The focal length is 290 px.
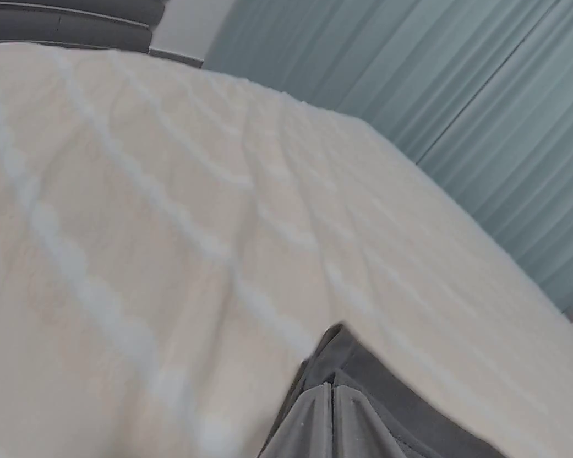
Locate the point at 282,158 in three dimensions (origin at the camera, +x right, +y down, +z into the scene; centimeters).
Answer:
(-0.6, -8.3, 33.6)

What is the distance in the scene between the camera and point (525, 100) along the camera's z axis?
40.09 inches

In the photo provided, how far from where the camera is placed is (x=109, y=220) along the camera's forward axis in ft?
0.505

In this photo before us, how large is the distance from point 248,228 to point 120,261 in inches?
3.76

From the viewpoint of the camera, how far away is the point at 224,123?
13.40 inches

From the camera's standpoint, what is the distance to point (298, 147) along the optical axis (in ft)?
1.362

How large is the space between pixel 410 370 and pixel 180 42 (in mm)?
2318

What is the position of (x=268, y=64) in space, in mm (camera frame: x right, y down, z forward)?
(-138, -1054, 1721)

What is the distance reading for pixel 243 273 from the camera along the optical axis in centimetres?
17.8

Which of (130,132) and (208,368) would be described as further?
(130,132)

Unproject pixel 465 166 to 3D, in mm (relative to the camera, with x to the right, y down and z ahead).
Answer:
(891, -332, 1254)

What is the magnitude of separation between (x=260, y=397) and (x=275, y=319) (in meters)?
0.049

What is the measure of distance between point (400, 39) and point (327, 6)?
491mm

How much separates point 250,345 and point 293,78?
1782 millimetres

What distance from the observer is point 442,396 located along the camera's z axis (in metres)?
0.183

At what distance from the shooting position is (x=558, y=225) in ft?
3.600

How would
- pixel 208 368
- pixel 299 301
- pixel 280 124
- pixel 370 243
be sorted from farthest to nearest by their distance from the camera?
pixel 280 124 > pixel 370 243 > pixel 299 301 > pixel 208 368

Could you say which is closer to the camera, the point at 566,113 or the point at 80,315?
the point at 80,315

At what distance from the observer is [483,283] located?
0.454 metres

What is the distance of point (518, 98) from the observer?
1.035 m

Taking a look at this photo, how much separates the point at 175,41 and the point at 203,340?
2.259 meters

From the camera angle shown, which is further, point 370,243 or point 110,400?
point 370,243

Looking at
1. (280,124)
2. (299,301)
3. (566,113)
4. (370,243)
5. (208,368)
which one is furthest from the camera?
(566,113)
